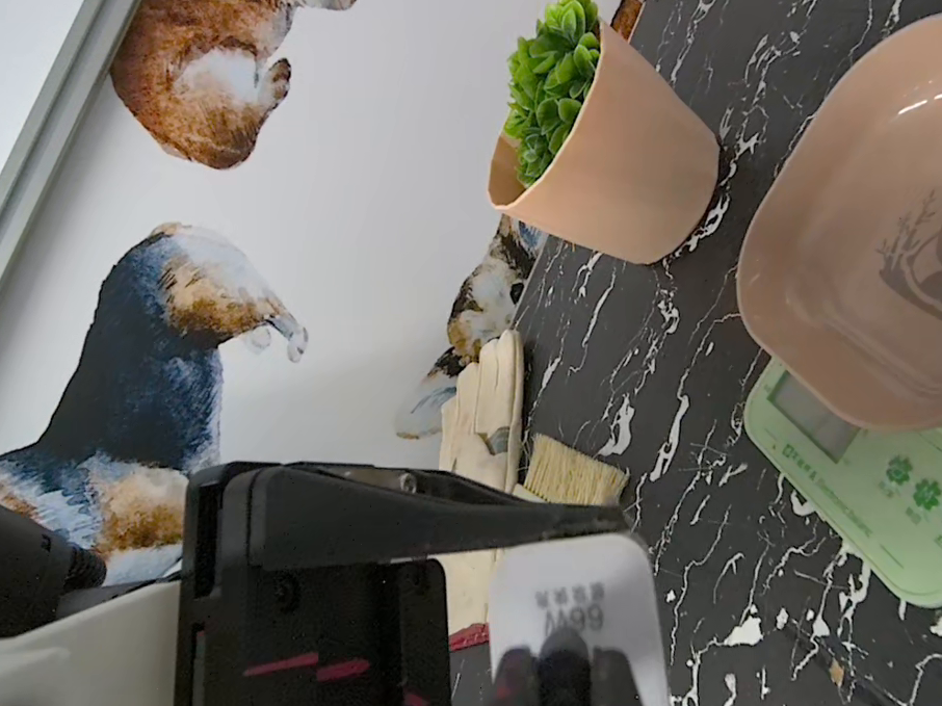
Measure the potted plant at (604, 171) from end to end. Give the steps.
True span ~ 16.2 cm
Opposite edges: (509, 64), (673, 248)
Span in the image = sqrt((673 - 509)**2 + (248 - 64)**2) = 246 px
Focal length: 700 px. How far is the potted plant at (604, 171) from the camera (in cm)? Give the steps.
Depth = focal length * true span / span in the image = 700 * 16.2 / 246 = 46.1 cm
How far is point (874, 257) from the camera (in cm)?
30.5
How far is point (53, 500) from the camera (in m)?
0.598
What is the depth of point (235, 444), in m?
0.658
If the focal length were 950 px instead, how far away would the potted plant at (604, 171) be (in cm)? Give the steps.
Depth = focal length * true span / span in the image = 950 * 16.2 / 246 = 62.6 cm
